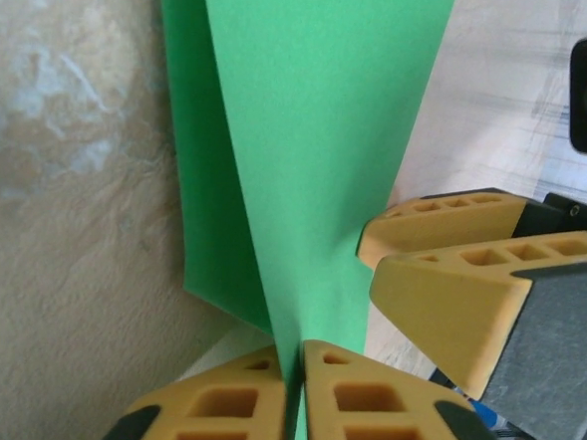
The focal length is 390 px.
What's the length of the vector from the spot at [552, 293] to the green sheet seen at [315, 128] in meters?
0.069
What's the length of the vector from the spot at [259, 166] to the spot at [0, 426] in meters?
0.064
What's the length of the vector from the spot at [157, 247] to the spot at [44, 404] in meters?
0.033
What's the length of the vector from the spot at [402, 324] to the spot at [348, 371] in meters?
0.044
Is the spot at [552, 293] nearer to the camera than the spot at [402, 324], or the other way round?
spot at [552, 293]
Camera-wise, the green sheet seen at [315, 128] or the spot at [157, 247], which is closer?
spot at [157, 247]
In this photo, does the spot at [259, 166] lie less than 0.06 m from the point the shot was taken from? Answer yes or no.
no
